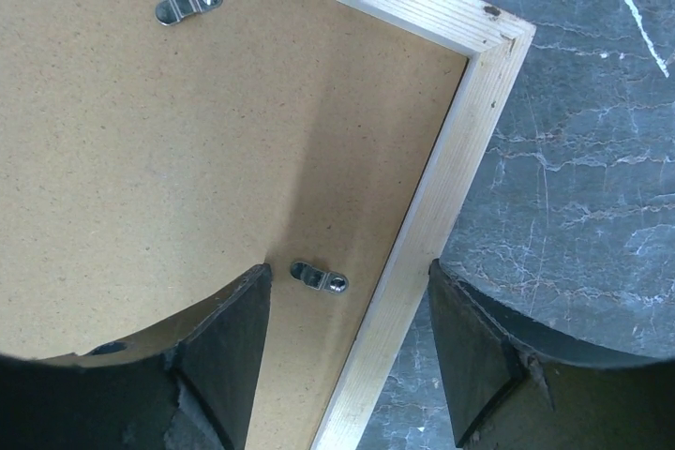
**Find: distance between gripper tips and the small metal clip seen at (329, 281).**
0.010 m

